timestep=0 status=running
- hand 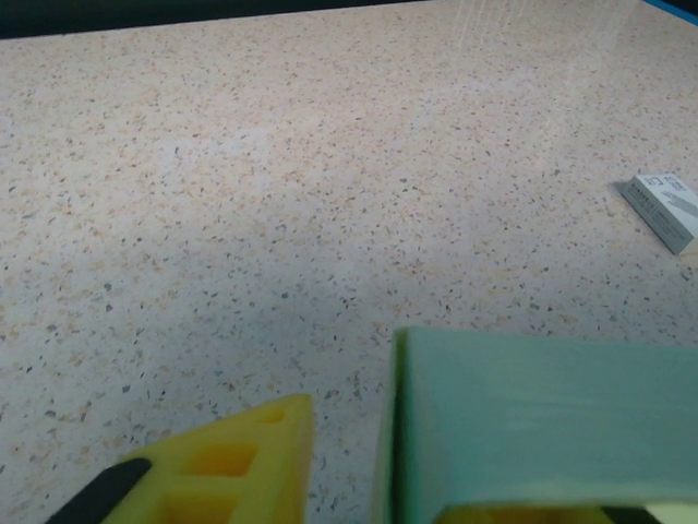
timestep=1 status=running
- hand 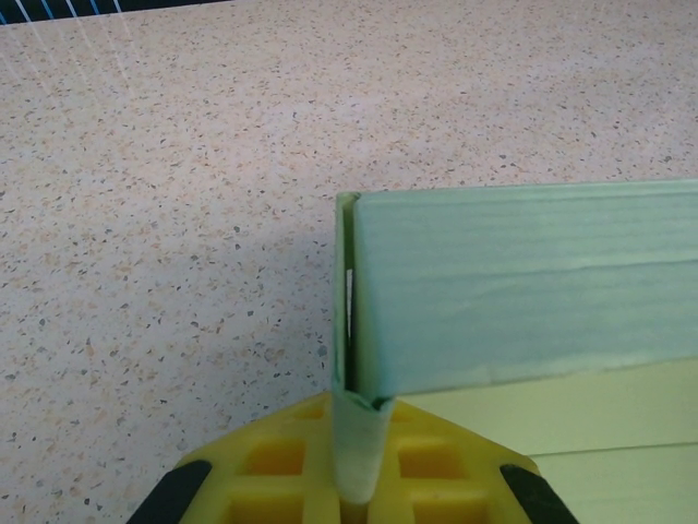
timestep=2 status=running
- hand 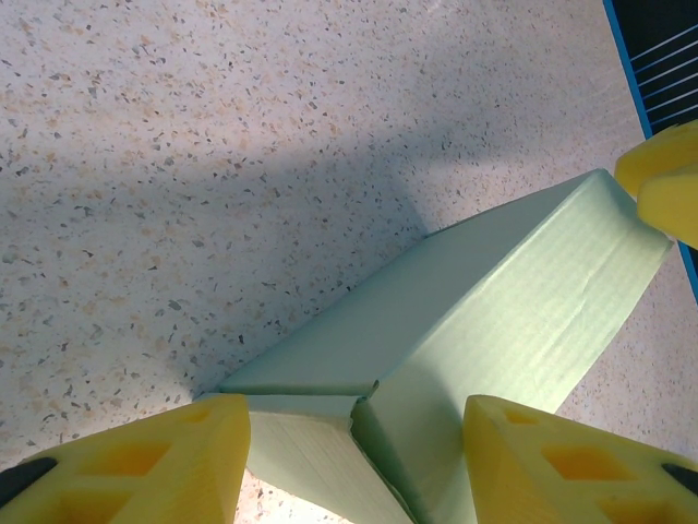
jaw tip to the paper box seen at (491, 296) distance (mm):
51
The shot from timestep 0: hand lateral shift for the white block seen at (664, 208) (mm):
182 to the right
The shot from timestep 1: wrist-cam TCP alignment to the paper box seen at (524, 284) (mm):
22 to the right, 44 up
